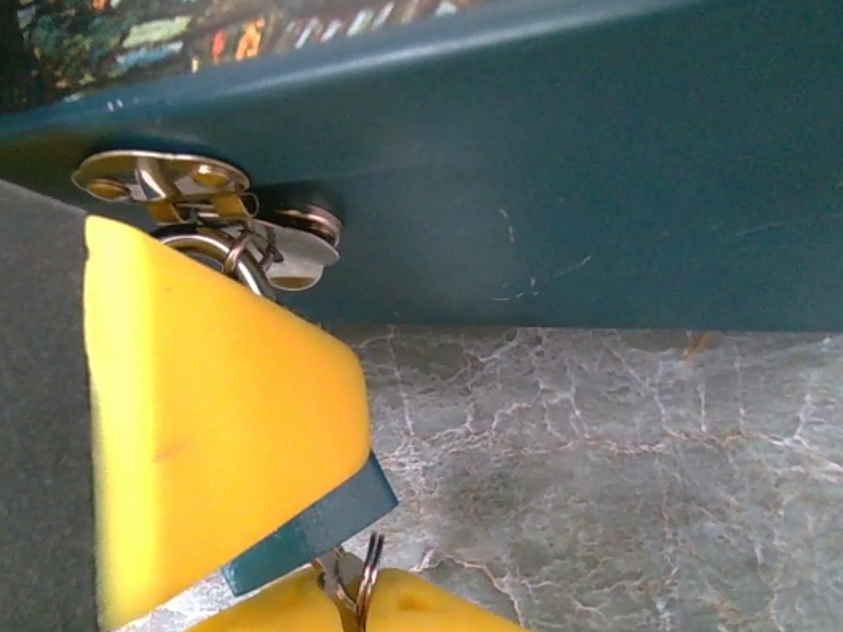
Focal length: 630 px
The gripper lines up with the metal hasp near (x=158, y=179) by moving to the left.
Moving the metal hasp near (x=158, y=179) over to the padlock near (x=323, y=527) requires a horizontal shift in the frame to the right.
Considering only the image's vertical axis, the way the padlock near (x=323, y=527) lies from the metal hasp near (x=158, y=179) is down.
